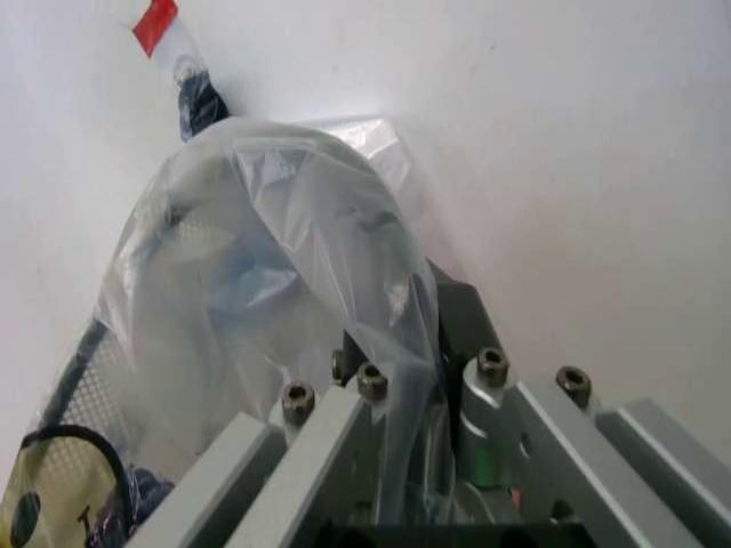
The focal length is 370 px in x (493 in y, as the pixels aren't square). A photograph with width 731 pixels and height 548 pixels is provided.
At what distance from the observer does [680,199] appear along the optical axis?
0.31 meters

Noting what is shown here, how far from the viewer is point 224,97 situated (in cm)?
36.7

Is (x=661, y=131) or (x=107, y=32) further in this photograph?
(x=107, y=32)

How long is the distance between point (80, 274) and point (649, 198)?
1.990ft

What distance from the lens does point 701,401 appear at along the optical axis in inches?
13.35

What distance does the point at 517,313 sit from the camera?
35.4cm

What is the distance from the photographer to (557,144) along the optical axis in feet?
1.04

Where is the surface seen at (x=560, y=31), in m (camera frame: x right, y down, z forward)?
(0.162, -0.150, 0.301)

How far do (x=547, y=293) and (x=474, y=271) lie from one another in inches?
2.72

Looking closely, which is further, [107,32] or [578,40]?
[107,32]

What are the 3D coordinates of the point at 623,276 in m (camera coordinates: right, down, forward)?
(0.234, 0.001, 0.330)

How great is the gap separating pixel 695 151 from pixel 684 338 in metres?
0.12

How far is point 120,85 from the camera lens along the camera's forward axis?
0.39 metres

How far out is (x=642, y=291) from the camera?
0.33m

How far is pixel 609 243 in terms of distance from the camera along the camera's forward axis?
326 millimetres

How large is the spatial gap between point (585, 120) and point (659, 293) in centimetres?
13.6

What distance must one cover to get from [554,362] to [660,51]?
0.699 ft

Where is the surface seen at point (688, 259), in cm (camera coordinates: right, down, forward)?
(28.2, -1.1, 31.7)

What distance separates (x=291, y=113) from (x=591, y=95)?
264 mm

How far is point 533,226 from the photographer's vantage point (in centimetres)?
33.6
